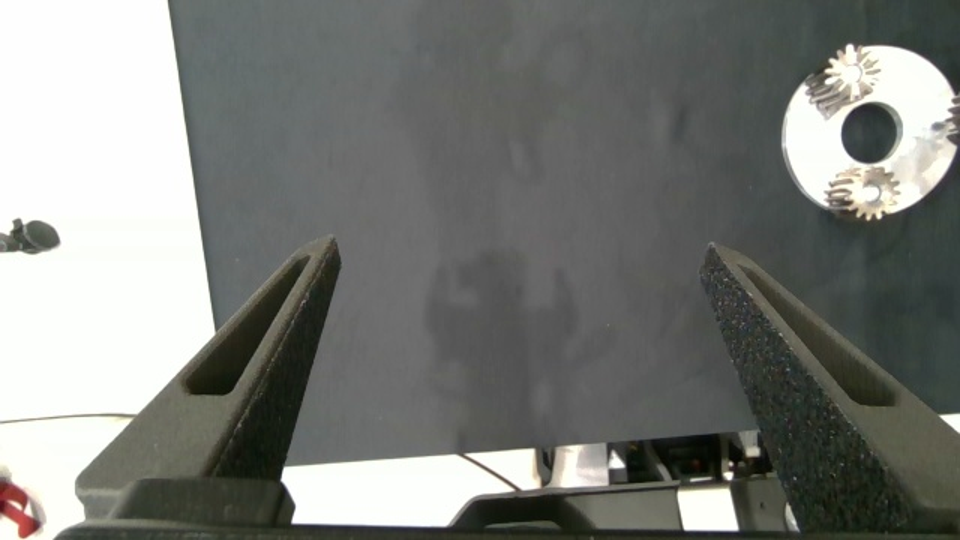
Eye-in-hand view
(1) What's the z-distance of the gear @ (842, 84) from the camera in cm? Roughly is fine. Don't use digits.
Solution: thirty-nine centimetres
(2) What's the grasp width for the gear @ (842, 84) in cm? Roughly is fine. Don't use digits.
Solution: four centimetres
